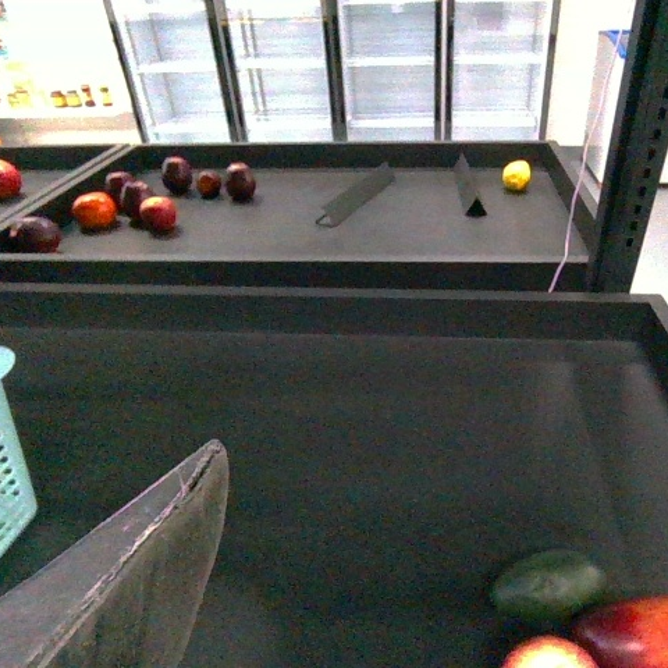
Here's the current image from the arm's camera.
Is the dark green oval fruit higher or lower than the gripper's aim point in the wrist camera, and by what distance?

34.5 cm down

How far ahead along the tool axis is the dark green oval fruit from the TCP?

Approximately 22.6 cm

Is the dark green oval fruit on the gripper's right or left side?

Right

